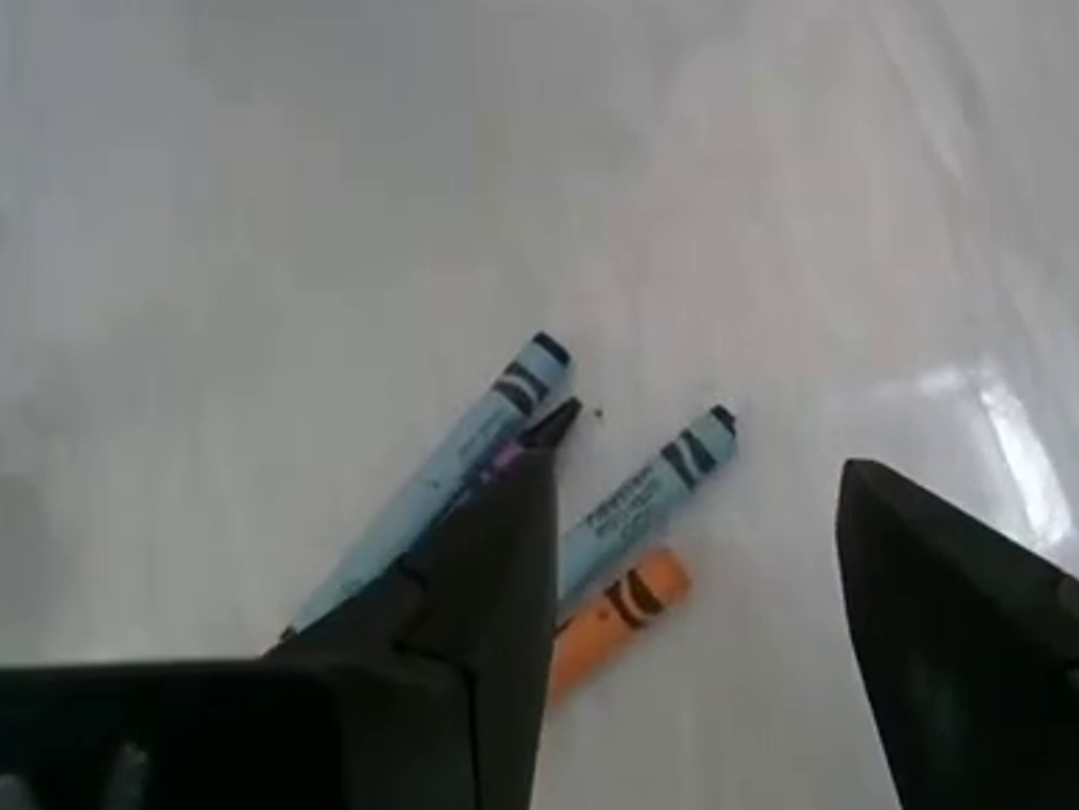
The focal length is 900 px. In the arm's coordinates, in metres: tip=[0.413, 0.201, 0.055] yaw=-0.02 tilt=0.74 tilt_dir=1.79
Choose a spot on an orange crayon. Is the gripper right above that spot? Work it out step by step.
Orange crayon: at (647, 589)
Spot straight below the gripper: (736, 552)
Error right in the image ≈ -0.015 m
Error up in the image ≈ -0.006 m
Image right, in the arm's axes = (cos(yaw), sin(yaw)) = (cos(-0.02), sin(-0.02)) = (1.000, -0.020)
Image up, in the arm's axes = (-sin(yaw), cos(yaw)) = (0.020, 1.000)
Move = error right × image right + error up × image up = -0.015 × (1.000, -0.020) + (-0.006) × (0.020, 1.000) = (-0.015, -0.006) m
New position = tip + move = (0.413, 0.201) + (-0.015, -0.006) = (0.398, 0.195) m
Length of the move = √((-0.015)² + (-0.006)²) = 0.016 m
Lined up (within 0.02 m)? 0.016 < 0.02, so yes
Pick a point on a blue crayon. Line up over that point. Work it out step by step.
Blue crayon: at (536, 370)
Spot straight below the gripper: (736, 552)
Error right in the image ≈ -0.035 m
Error up in the image ≈ 0.032 m
Image right, in the arm's axes = (cos(yaw), sin(yaw)) = (cos(-0.02), sin(-0.02)) = (1.000, -0.020)
Image up, in the arm's axes = (-sin(yaw), cos(yaw)) = (0.020, 1.000)
Move = error right × image right + error up × image up = -0.035 × (1.000, -0.020) + 0.032 × (0.020, 1.000) = (-0.034, 0.033) m
New position = tip + move = (0.413, 0.201) + (-0.034, 0.033) = (0.379, 0.234) m
Length of the move = √((-0.034)² + 0.033²) = 0.047 m
Lined up already (within 0.02 m)? 0.047 ≥ 0.02, so no
